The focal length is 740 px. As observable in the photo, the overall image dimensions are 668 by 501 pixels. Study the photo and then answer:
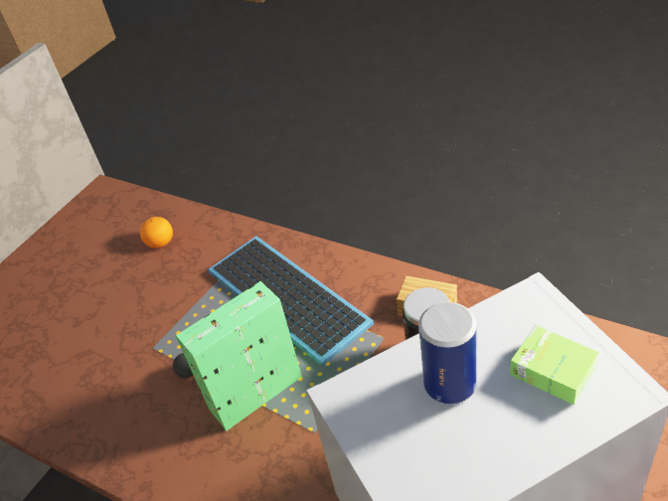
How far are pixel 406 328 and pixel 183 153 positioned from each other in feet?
6.234

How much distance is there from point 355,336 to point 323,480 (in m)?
0.282

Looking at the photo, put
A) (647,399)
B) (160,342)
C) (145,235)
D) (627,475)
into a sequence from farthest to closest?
(145,235), (160,342), (627,475), (647,399)

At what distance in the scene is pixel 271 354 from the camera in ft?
4.005

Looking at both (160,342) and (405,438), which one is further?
(160,342)

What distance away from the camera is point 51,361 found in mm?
1419

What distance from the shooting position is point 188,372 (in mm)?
1315

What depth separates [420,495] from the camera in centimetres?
82.4

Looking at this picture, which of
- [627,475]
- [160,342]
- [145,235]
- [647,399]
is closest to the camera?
[647,399]

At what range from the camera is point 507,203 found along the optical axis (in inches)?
96.09

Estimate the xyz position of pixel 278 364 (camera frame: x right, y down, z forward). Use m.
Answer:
(-0.093, 0.193, 1.246)

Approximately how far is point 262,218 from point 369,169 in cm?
43.2

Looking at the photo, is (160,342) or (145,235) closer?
(160,342)

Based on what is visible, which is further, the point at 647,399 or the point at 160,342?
the point at 160,342

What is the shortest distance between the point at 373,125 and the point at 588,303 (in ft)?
3.787

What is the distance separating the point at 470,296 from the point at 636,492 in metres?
0.483

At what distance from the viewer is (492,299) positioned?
1.013m

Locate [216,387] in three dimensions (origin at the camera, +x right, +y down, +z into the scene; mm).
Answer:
(-188, 218, 1174)

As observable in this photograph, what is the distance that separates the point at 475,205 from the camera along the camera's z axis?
8.056 feet

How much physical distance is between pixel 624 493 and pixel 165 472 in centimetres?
70.6

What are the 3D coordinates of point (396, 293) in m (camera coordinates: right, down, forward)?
(0.120, 0.084, 1.419)

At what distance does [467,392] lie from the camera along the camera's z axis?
2.920 ft

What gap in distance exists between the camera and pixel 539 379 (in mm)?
888
